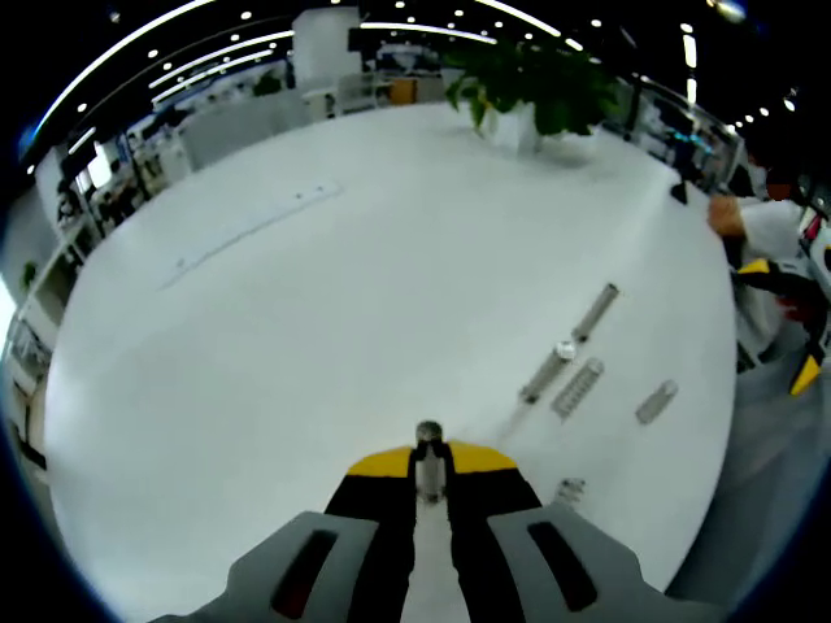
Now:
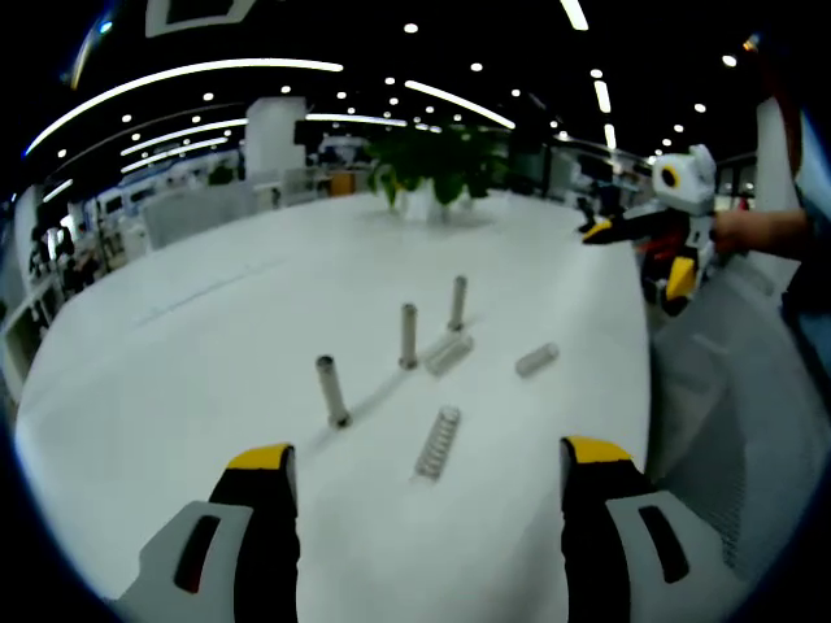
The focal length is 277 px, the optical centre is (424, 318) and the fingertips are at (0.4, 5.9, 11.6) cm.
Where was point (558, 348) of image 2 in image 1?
[676, 384]
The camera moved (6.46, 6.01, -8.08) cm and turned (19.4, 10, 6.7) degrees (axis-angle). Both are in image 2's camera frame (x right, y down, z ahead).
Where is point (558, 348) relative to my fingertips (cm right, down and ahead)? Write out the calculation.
In image 1: (676, 384)
Lens distortion: noticeable, but triangulation still works here
Corrected for the turn = (676, 384) rotated by (-19.4, -10, -6.7) degrees = (633, 449)
Disparity in y = 449 - 348 = 101 px
Pixels from centre = 449 - 318 = 131 px
Depth = (focal length * move down - pixels from centre * move ahead) / disparity = (277 * 6.01 - 131 * (-8.08)) / 101 = (1664.77 - (-1058.48)) / 101 = 2723.25 / 101 = 27.0 cm
Right of the camera ≈ 14.4 cm
Down from the camera ≈ 3.2 cm
From the fingertips = (right, down, depth) - fingertips = (14.4, 3.2, 27.0) - (0.4, 5.9, 11.6) = (14.0, -2.7, 15.4) cm
Would closing now pinch that exact spot? no
